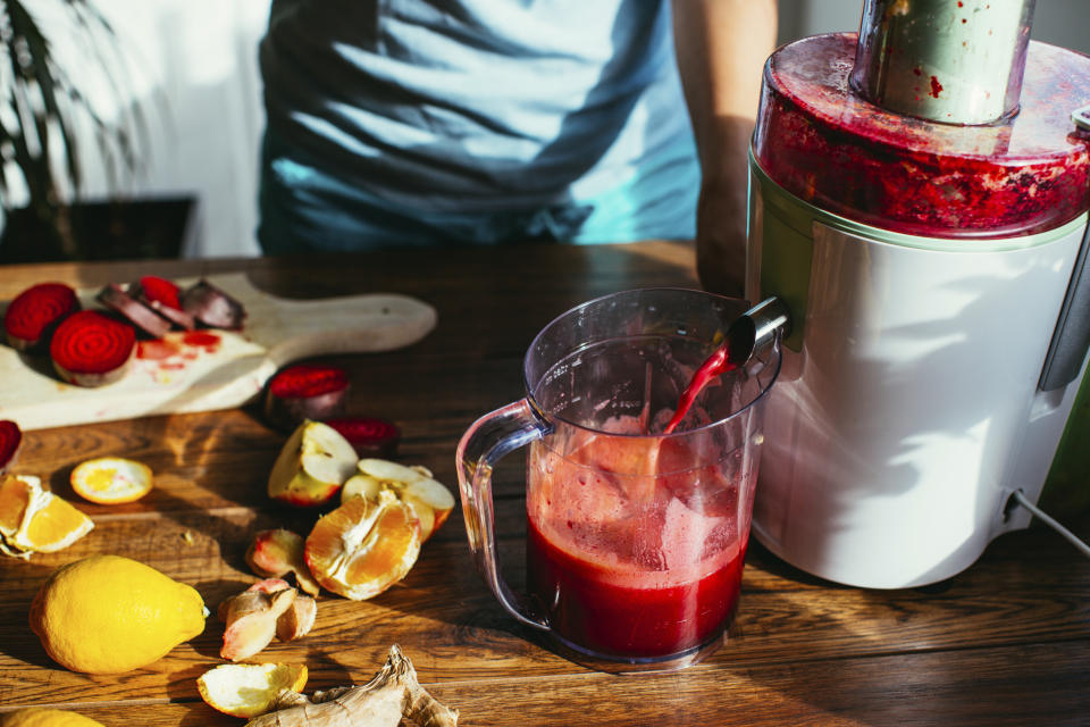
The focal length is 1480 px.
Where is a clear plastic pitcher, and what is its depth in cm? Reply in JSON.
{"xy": [628, 479], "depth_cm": 70.8}
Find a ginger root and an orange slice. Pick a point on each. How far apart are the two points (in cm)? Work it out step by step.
Ginger root: pixel (263, 618), depth ≈ 75.4 cm
Orange slice: pixel (363, 545), depth ≈ 78.5 cm
Gap across the image ≈ 5.8 cm
Depth gap = 78.5 - 75.4 = 3.1 cm
Straight-line distance = sqrt(gap across the image^2 + depth gap^2) = sqrt(5.8^2 + 3.1^2) = 6.6 cm
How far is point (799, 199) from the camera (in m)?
0.698
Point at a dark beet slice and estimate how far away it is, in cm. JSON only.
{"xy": [92, 348], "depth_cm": 93.6}
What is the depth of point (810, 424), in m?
0.743
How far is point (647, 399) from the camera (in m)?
0.797
